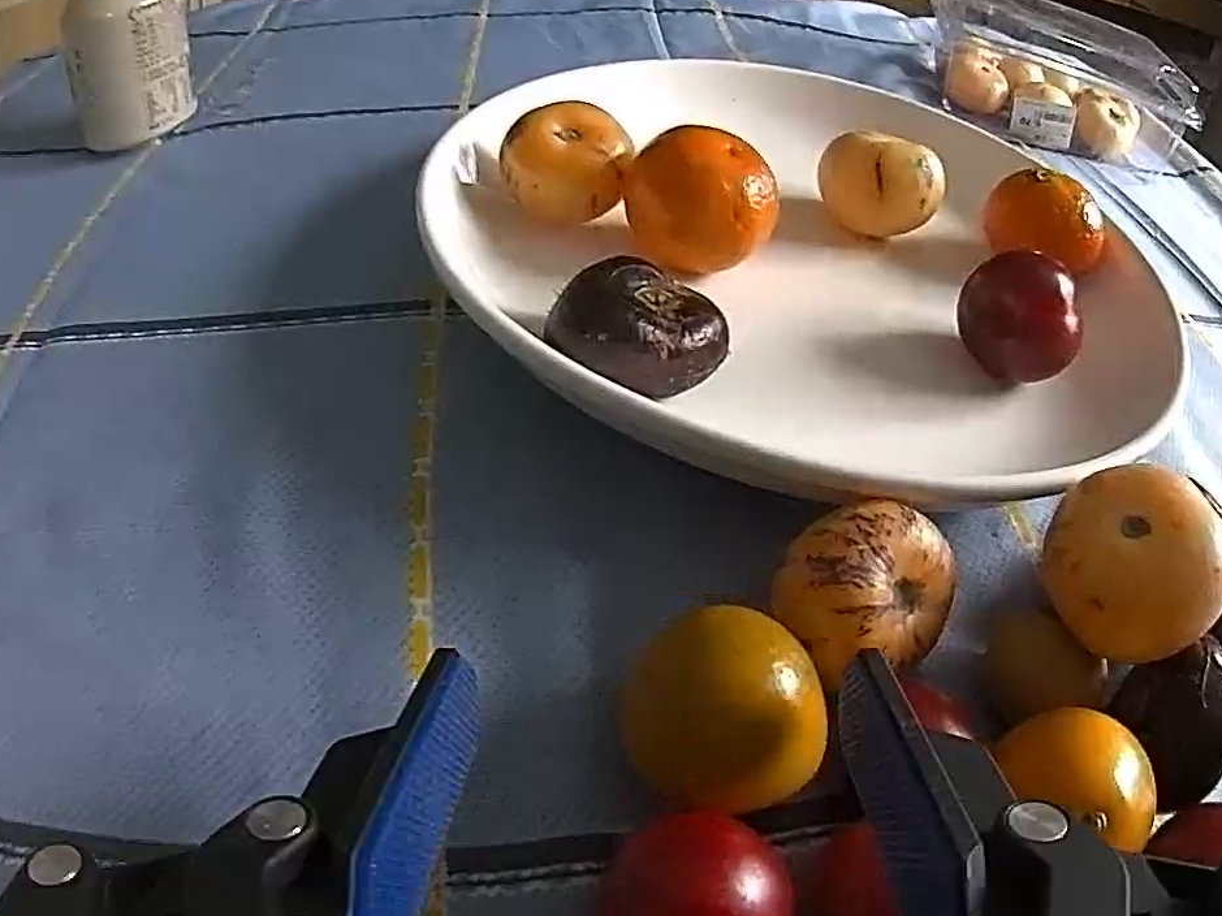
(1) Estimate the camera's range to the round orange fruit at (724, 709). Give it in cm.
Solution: The round orange fruit at (724, 709) sits about 12.8 centimetres away.
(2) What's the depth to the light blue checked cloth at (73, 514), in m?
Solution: It's roughly 0.169 metres from the lens.
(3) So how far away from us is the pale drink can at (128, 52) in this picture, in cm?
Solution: About 26.9 centimetres from the camera.
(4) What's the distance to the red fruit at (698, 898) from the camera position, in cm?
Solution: 11.0 centimetres.
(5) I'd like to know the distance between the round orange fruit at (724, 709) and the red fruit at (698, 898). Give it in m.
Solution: ~0.032 metres
